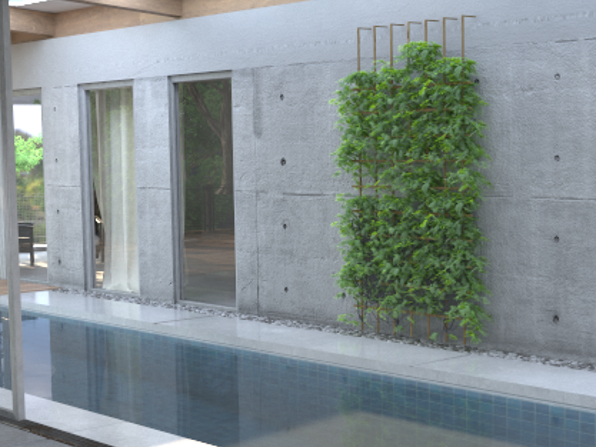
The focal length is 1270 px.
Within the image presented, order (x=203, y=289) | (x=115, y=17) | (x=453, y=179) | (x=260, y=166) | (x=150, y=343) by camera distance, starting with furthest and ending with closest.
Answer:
(x=115, y=17) → (x=203, y=289) → (x=260, y=166) → (x=150, y=343) → (x=453, y=179)

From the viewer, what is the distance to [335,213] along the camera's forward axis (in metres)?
11.8

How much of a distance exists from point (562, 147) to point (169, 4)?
5.22 meters

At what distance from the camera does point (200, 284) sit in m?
13.5

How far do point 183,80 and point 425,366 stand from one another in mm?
5041

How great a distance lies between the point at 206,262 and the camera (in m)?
13.4

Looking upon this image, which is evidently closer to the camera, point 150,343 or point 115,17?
point 150,343

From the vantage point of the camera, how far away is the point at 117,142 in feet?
47.8

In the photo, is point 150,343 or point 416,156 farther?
point 150,343

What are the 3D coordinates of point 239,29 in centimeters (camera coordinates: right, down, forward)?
(-59, -194, 1268)

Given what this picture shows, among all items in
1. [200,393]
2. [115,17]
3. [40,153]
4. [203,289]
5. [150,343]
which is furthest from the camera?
[40,153]

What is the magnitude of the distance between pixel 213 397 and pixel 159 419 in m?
0.76

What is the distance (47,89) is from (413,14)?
6.13m

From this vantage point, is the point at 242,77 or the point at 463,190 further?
the point at 242,77

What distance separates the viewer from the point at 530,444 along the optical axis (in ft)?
24.8

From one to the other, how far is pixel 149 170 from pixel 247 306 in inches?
85.2

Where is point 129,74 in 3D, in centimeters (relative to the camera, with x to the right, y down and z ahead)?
(-189, -166, 1418)

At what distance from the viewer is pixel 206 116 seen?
43.6 feet

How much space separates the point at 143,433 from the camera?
7.72 meters

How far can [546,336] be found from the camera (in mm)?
10053

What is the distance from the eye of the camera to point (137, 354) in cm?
1098

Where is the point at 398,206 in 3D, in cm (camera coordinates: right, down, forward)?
(85, -14, 1083)

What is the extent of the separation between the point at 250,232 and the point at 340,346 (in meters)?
2.32
